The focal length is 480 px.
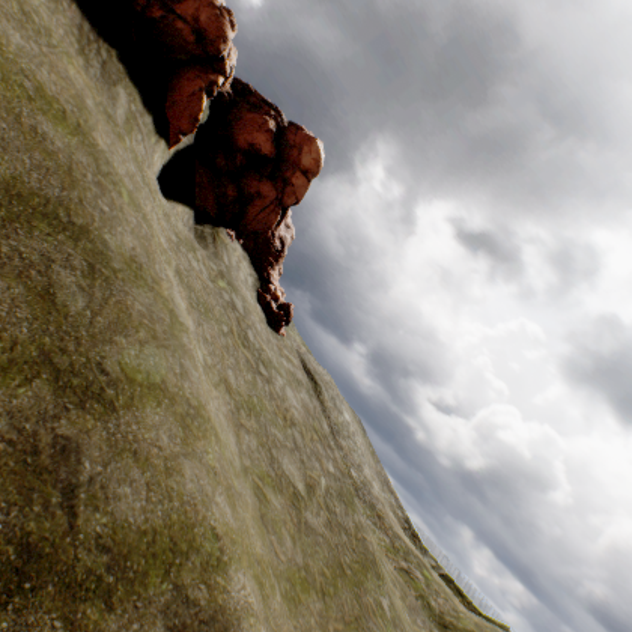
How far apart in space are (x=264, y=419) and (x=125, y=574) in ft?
38.9

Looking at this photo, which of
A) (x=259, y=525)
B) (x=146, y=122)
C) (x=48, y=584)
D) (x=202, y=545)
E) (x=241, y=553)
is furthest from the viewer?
(x=146, y=122)

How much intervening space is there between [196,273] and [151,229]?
4.79 metres

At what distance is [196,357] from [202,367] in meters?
1.26

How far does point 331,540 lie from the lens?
831 inches

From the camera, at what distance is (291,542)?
1792 centimetres

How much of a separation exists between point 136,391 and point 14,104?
22.5 ft

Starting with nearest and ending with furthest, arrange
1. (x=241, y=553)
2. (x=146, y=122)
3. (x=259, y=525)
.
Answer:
(x=241, y=553) → (x=259, y=525) → (x=146, y=122)

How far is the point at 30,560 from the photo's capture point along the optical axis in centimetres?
777

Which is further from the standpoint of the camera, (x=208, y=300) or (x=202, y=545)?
(x=208, y=300)

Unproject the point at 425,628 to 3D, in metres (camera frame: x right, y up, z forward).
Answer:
(7.01, -19.35, 32.87)

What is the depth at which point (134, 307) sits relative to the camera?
12.2 meters

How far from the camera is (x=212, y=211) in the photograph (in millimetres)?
25547

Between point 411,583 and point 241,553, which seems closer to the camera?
point 241,553

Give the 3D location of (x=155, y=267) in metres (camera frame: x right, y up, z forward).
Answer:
(-4.64, 1.53, 14.37)

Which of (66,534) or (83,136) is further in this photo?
(83,136)

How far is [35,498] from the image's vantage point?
822cm

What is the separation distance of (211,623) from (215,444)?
457 cm

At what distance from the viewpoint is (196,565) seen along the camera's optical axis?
10.5 m

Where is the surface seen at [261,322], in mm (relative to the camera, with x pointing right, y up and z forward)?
(-2970, -176, 27047)

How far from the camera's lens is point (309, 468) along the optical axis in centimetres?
2290

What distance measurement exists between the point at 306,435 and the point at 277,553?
811 cm

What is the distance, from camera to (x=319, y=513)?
21456 mm
